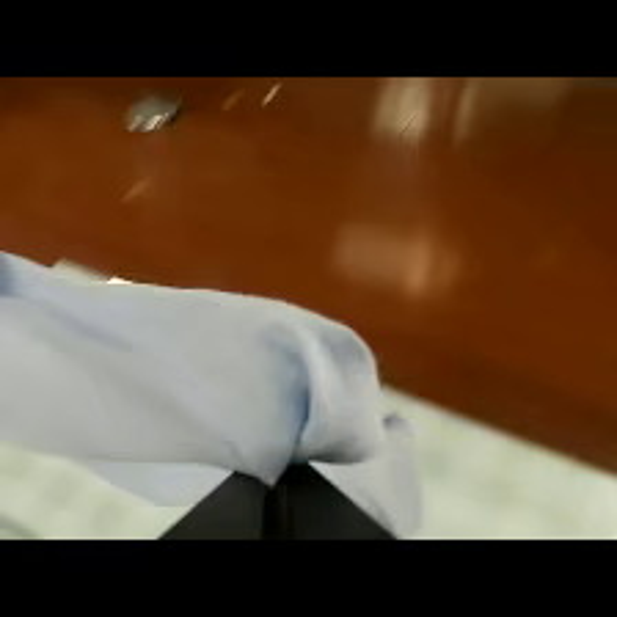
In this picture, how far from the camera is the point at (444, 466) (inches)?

29 inches

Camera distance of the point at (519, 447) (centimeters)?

74 centimeters

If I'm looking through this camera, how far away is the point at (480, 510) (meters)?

0.70 meters

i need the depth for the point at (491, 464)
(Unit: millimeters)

727 millimeters

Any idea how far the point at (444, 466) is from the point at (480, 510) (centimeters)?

6 centimeters

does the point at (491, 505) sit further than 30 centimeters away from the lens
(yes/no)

yes

